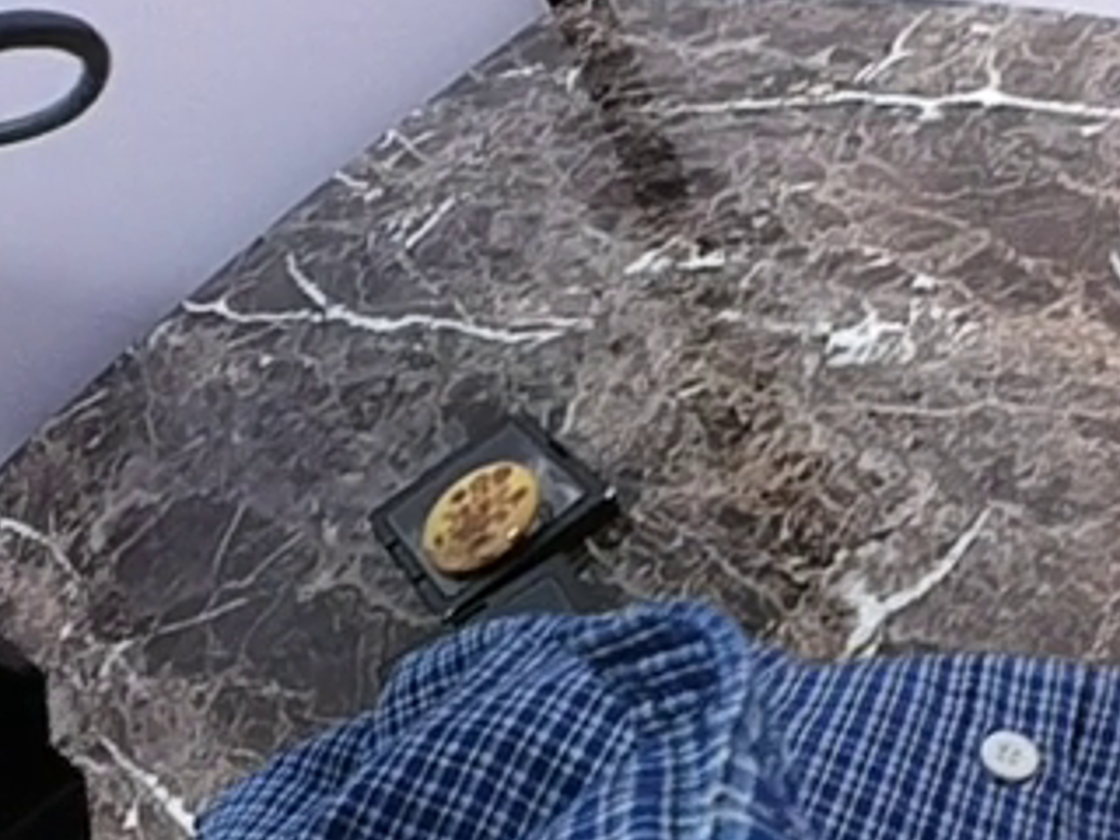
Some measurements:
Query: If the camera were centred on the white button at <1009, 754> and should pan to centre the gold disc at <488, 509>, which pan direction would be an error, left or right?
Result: right
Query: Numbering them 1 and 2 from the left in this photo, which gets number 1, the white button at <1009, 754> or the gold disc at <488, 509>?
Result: the gold disc
